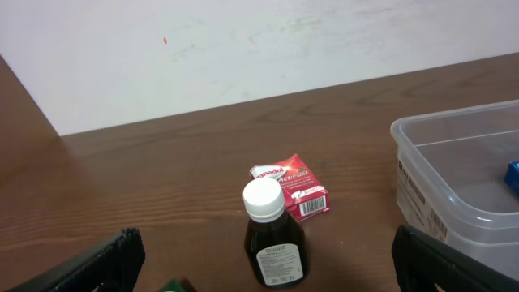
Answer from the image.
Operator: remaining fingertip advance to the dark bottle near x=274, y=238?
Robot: Approx. 83 mm.
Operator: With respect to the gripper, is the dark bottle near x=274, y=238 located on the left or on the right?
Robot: Right.
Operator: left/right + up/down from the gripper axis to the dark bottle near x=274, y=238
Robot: Right by 11 mm / down by 83 mm.
